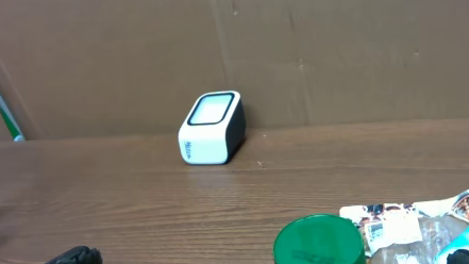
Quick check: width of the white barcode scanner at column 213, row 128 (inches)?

roughly 4.5 inches

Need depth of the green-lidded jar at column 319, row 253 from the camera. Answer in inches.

roughly 9.3 inches

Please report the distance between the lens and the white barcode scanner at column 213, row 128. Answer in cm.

roughly 56.6 centimetres

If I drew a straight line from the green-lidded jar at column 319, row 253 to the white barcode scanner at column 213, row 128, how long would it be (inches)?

roughly 14.6 inches

